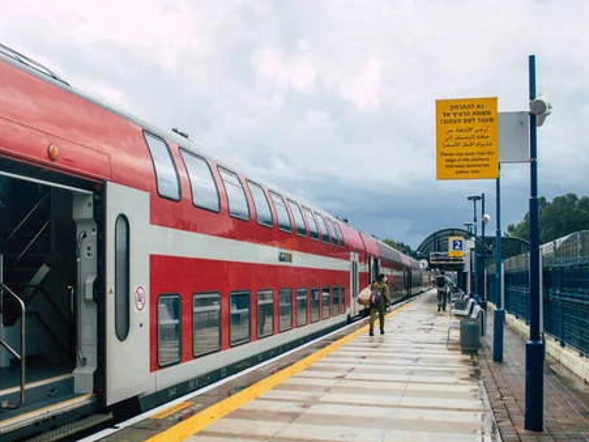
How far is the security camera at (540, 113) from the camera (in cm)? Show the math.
Opposite edges: (540, 98), (540, 126)
Real size ≈ 31.3 cm
Size in the image = 126 − 98 = 28 px
Focal length ≈ 620 px
Depth = focal length × real size / size in the image = 620 × 31.3 / 28 = 693.1 cm
